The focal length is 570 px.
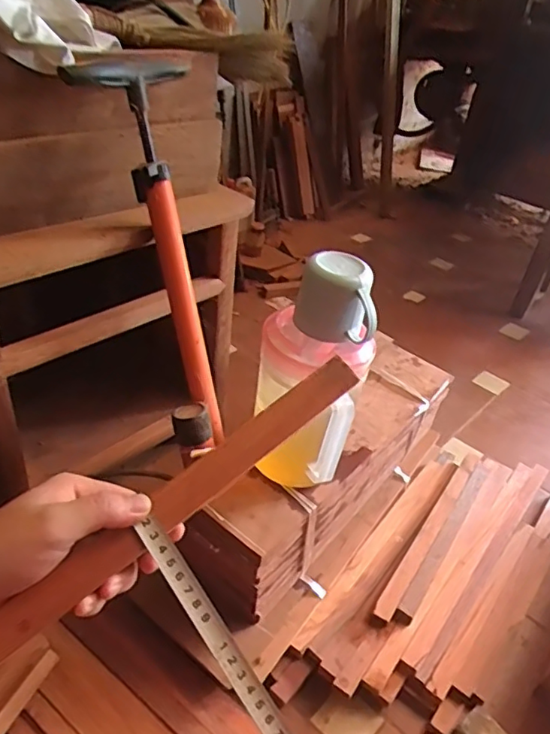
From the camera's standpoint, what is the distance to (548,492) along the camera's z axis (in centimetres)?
114.8

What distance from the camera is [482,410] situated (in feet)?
4.499

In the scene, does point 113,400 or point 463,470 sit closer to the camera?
point 113,400

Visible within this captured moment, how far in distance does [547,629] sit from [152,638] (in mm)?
621

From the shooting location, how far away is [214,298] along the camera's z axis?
0.961 meters

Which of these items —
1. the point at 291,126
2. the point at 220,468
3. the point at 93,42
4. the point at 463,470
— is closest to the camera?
the point at 220,468

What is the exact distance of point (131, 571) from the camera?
14.50 inches

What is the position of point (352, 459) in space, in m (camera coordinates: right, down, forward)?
(0.112, 0.134, 0.816)

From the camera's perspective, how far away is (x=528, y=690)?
2.736 ft

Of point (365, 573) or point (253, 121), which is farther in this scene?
point (253, 121)

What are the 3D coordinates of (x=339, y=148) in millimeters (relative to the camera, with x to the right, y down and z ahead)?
(273, -927, 2399)

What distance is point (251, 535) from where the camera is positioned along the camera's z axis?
68.4 cm

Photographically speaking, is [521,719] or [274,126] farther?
[274,126]

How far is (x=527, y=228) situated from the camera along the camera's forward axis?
2.335m

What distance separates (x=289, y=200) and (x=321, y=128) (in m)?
0.371

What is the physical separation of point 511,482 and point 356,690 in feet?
1.772

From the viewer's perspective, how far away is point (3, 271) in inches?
25.45

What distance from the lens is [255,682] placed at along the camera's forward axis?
0.348 m

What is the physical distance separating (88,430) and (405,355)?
0.580m

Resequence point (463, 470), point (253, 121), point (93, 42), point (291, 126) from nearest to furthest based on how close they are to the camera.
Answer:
point (93, 42), point (463, 470), point (253, 121), point (291, 126)

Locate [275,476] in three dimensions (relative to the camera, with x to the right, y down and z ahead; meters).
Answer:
(0.000, 0.145, 0.747)

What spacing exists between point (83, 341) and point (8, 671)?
42.2 cm

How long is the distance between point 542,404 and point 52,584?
1351 mm
